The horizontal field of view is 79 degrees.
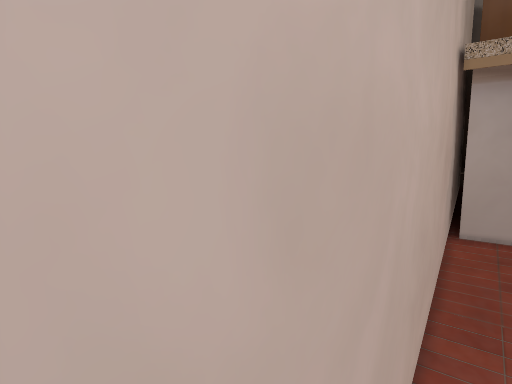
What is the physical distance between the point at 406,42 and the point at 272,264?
428mm

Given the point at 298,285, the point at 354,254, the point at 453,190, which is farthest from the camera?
the point at 453,190

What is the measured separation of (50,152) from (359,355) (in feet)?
1.31

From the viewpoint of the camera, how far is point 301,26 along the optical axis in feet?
0.65

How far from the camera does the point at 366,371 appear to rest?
41.0 centimetres

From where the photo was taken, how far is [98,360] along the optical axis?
0.10 metres

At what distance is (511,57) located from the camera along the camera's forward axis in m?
1.19

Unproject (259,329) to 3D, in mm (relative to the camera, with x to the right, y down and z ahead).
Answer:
(2, 82, 186)

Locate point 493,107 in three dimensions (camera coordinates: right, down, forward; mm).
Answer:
(1025, -365, 1337)

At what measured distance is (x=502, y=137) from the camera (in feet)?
4.42

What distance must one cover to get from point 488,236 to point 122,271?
1810mm

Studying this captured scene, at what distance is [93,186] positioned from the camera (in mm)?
99

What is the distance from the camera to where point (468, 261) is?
1356 mm

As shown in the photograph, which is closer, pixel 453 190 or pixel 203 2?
pixel 203 2

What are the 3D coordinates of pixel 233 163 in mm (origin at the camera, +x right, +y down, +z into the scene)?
(-11, -14, 154)

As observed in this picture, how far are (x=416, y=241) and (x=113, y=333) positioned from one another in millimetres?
719

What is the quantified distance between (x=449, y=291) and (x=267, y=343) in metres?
1.25

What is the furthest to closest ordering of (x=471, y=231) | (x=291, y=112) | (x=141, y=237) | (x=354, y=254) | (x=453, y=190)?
(x=453, y=190) → (x=471, y=231) → (x=354, y=254) → (x=291, y=112) → (x=141, y=237)

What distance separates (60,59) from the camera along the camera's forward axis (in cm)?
8.8

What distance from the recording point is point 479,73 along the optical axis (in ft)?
4.37

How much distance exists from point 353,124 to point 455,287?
1208 millimetres

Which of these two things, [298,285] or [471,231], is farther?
[471,231]
